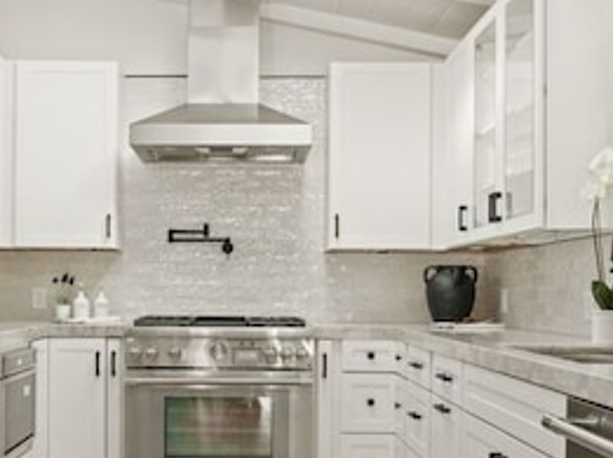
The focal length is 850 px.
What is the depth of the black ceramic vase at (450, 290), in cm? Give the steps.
Opposite edges: (450, 264), (450, 323)
True size ~ 31.1 cm
Size in pixels = 323 - 264 = 59 px
Depth = focal length * true size / size in pixels = 850 * 31.1 / 59 = 448.1 cm
